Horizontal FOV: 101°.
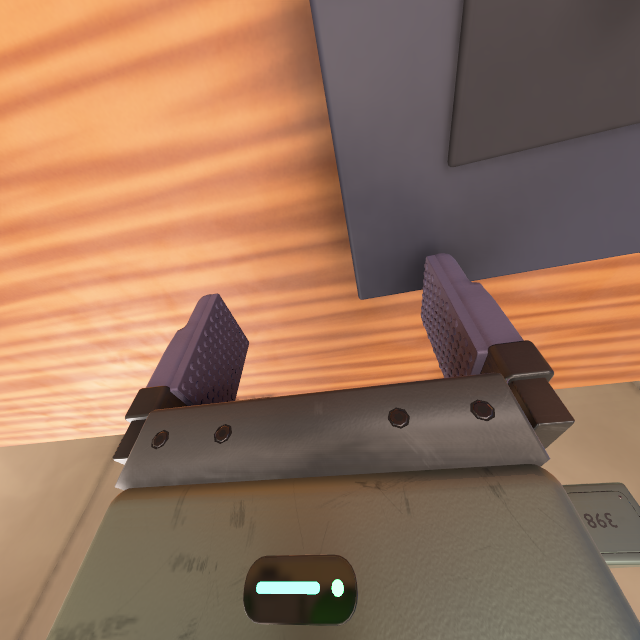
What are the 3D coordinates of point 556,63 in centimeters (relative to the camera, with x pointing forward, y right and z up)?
(7.4, 6.7, 7.3)

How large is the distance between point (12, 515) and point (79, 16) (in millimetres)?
2499

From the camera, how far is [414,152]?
9.3cm

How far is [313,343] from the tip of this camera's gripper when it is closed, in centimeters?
11.7

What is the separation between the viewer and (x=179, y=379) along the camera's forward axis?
91 mm

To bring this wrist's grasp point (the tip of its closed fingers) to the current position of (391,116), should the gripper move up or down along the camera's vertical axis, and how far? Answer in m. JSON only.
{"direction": "up", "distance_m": 0.060}

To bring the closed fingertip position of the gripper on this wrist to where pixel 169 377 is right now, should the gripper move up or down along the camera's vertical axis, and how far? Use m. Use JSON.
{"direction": "down", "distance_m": 0.027}

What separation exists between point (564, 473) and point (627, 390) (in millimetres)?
722

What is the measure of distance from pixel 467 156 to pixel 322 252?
0.326 feet

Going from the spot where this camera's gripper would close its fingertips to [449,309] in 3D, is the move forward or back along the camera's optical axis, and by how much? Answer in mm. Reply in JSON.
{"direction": "back", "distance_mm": 39}

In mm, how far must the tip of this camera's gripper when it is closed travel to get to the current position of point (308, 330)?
102

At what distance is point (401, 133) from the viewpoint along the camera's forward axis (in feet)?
0.29

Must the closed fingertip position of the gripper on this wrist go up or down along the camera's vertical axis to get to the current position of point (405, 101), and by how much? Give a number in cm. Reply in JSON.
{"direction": "up", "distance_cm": 6.2}

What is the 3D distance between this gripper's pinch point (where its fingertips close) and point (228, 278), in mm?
94

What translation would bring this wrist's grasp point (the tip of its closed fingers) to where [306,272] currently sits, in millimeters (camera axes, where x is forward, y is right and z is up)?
(56, -12, 27)

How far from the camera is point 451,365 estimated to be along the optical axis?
0.10 meters

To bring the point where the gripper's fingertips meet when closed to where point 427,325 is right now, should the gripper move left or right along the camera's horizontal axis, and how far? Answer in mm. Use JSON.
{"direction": "right", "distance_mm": 49}

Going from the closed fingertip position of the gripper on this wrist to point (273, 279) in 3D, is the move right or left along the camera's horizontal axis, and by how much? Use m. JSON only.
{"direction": "left", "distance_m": 0.036}

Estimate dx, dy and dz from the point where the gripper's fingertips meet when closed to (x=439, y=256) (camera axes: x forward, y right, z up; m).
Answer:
(-0.024, 0.047, 0.019)

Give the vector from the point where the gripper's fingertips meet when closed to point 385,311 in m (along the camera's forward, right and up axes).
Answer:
(0.084, 0.052, 0.000)
